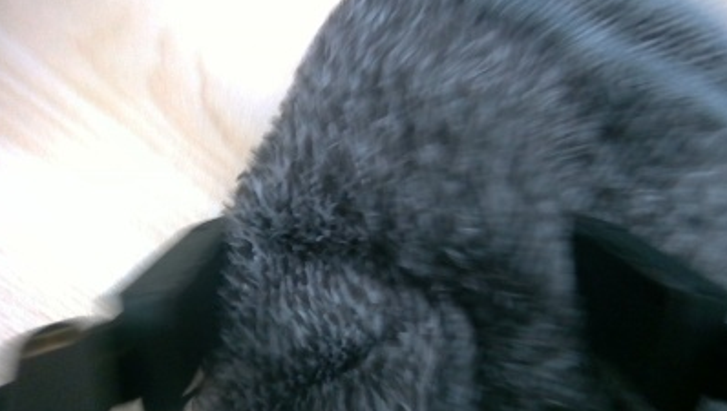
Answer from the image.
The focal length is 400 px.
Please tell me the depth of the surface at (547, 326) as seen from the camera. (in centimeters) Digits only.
7.5
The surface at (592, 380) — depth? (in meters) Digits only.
0.073
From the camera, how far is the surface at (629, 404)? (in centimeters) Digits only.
7.2
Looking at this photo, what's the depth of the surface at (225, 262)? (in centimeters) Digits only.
7.7
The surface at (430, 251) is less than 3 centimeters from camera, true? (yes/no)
No
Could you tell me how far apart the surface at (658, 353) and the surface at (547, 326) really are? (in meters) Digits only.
0.017
